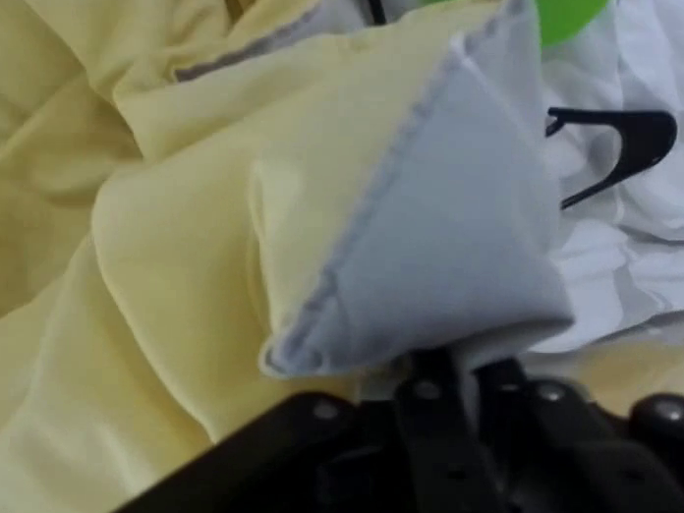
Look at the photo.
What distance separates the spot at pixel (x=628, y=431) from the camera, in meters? approximately 0.121 m
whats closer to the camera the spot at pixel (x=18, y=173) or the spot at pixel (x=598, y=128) the spot at pixel (x=18, y=173)
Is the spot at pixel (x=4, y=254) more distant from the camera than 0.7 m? no
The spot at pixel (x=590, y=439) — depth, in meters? approximately 0.109 m
